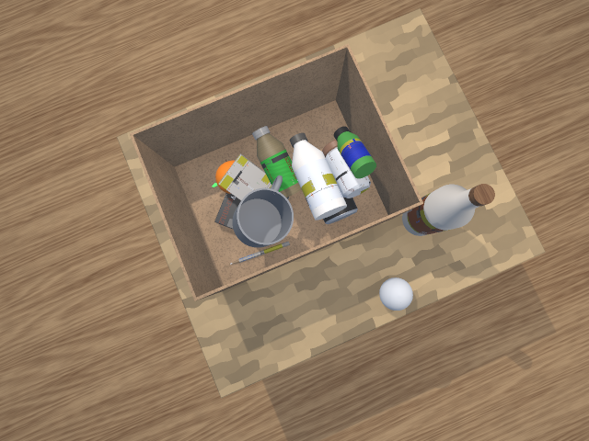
### How far apart, point to point, are the bottle at 354,152 and the mug at 263,217?
7.8 inches

### How far apart, point to point, are the box at 244,178 and the spot at pixel 207,255?
7.9 inches

### How far apart, point to point, are the spot at pixel 260,105 and the spot at pixel 376,200?
12.6 inches

